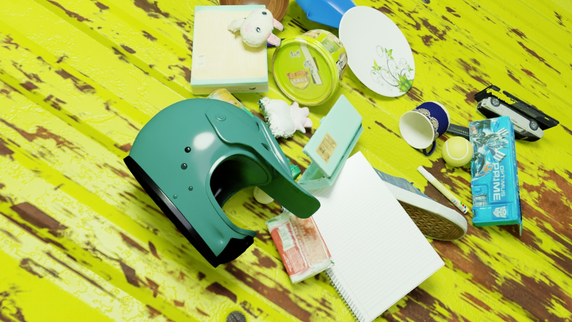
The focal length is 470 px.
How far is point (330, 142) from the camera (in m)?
0.822
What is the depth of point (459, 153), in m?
0.986
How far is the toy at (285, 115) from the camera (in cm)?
91.7
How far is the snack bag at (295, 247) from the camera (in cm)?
78.3
